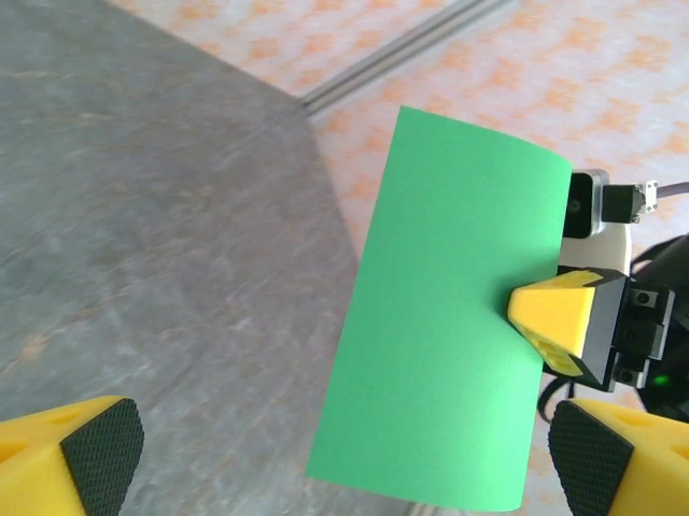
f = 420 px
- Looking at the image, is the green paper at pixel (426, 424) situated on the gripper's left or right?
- right
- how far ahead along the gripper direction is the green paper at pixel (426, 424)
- 0.079 meters
